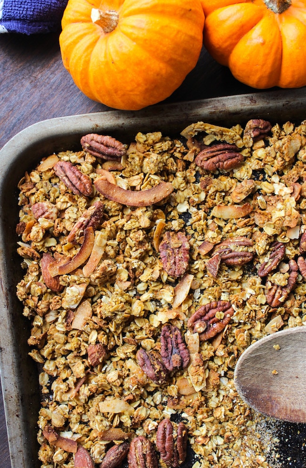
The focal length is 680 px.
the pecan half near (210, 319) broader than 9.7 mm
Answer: yes
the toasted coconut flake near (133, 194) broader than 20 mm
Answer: no
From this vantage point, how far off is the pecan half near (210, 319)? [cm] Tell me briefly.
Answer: From the viewpoint of this photo, the pecan half near (210, 319) is 43.6 cm away.
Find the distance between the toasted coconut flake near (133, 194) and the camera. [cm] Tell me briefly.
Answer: The toasted coconut flake near (133, 194) is at a depth of 43.8 cm.
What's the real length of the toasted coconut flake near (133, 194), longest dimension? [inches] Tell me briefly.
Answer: The overall length of the toasted coconut flake near (133, 194) works out to 1.8 in.
